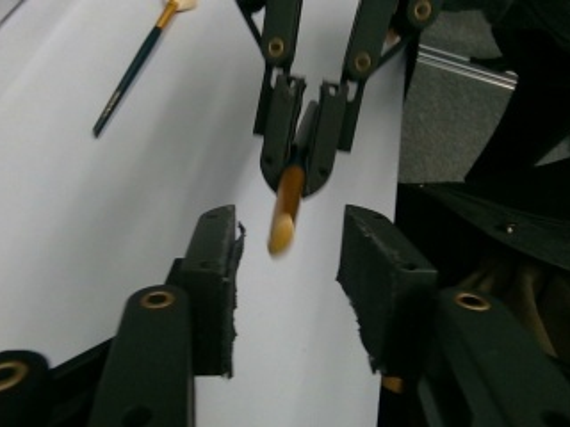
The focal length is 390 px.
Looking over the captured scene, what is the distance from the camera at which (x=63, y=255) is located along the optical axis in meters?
0.214

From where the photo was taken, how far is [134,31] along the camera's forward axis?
0.297 meters

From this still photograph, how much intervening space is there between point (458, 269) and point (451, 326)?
0.318m

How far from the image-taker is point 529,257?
1.090ft

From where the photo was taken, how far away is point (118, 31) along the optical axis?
0.294 metres

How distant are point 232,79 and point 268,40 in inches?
6.76

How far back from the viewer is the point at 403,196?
41.6 centimetres

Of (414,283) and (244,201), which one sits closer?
(414,283)

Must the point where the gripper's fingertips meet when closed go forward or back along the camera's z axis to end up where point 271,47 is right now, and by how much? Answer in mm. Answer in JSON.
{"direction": "forward", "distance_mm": 19}

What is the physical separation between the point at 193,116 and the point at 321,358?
181 millimetres

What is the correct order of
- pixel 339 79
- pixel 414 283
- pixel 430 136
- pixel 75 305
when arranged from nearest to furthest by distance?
pixel 414 283 < pixel 75 305 < pixel 339 79 < pixel 430 136

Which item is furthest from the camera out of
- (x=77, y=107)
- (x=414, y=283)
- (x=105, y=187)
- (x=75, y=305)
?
(x=77, y=107)

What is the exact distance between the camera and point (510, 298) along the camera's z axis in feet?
1.029

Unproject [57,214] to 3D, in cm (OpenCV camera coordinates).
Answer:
(-13.7, 0.1, 22.3)

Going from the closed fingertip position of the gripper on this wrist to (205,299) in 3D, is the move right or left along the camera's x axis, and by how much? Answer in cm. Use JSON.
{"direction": "left", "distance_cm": 1.7}

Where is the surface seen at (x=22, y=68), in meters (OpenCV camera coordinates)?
(-0.189, -0.105, 0.263)

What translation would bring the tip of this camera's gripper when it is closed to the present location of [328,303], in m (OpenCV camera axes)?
(0.024, 0.046, 0.119)

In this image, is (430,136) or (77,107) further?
(430,136)

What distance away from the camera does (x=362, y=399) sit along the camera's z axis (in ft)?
0.701

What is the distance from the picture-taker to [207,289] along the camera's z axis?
0.245 feet

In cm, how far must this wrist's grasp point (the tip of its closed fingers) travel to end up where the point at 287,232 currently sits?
0.8

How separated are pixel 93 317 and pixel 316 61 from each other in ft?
0.820

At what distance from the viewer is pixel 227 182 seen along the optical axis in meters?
0.255

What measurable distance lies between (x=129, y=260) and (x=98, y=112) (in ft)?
0.366

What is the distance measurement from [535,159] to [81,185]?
0.462 metres

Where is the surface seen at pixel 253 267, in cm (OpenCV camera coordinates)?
(-1.9, 3.3, 23.4)
